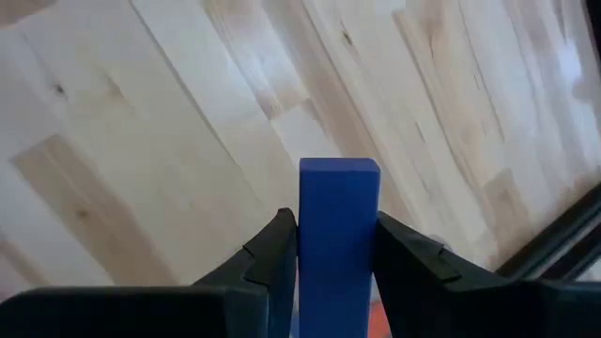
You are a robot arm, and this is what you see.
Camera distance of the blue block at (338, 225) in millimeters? 94 millimeters
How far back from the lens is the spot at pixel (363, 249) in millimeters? 96 millimeters
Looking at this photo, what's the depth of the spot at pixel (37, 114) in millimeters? 215 millimeters
